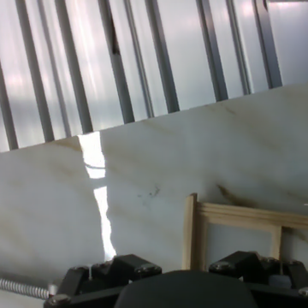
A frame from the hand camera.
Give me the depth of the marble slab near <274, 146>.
Looks like 270 mm.

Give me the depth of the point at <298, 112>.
Looks like 261 mm.

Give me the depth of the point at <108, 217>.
Looks like 332 mm.

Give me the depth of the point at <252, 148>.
Looks like 277 mm.

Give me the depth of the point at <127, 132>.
Looks like 318 mm.

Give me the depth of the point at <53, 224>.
Looks like 356 mm.

